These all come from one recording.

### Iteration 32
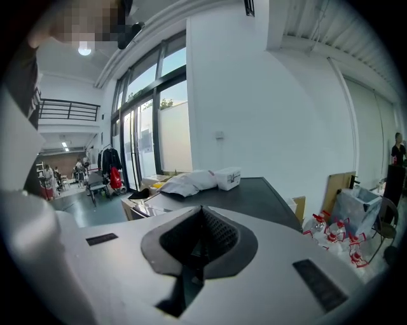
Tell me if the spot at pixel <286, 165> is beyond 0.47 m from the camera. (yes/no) yes
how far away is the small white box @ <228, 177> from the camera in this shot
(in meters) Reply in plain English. The estimated depth of the small white box @ <228, 177> from the camera is 0.43 m.
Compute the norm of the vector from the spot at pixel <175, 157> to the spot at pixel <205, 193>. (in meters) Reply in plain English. Between the spot at pixel <175, 157> and the spot at pixel <205, 193>, the distance is 1.37 m.
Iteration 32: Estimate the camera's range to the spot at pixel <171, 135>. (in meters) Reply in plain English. The camera depth at the spot at pixel <171, 135> is 1.70 m.

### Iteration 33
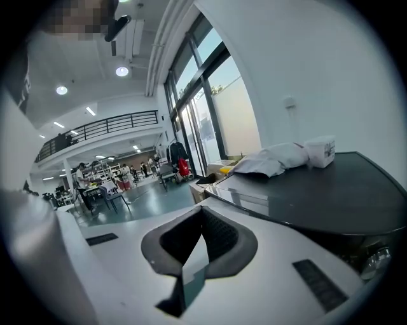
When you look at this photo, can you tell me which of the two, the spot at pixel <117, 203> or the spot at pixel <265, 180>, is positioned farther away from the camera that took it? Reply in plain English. Comparing the spot at pixel <117, 203> with the spot at pixel <265, 180>, the object at greater depth is the spot at pixel <117, 203>.
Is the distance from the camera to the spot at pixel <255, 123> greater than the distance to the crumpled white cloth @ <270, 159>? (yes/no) yes
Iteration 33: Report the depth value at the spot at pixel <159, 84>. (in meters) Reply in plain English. The spot at pixel <159, 84> sits 3.74 m from the camera.
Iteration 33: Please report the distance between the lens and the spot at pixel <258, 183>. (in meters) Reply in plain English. The spot at pixel <258, 183> sits 0.28 m from the camera.
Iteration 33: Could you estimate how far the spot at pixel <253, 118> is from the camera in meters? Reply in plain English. From the lens, the spot at pixel <253, 118> is about 1.22 m away.
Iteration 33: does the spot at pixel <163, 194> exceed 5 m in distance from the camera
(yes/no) no
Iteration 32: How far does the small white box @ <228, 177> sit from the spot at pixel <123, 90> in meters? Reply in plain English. Straight-line distance, the spot at pixel <123, 90> to the small white box @ <228, 177>: 4.26 m.
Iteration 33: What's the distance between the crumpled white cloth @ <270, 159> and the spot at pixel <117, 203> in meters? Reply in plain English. In the real scene, the crumpled white cloth @ <270, 159> and the spot at pixel <117, 203> are separated by 4.14 m, point to point.
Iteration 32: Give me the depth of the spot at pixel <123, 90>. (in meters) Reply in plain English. The spot at pixel <123, 90> appears at a camera distance of 2.35 m.
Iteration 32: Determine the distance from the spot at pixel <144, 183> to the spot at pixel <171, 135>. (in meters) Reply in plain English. The actual distance between the spot at pixel <144, 183> and the spot at pixel <171, 135> is close to 0.96 m.
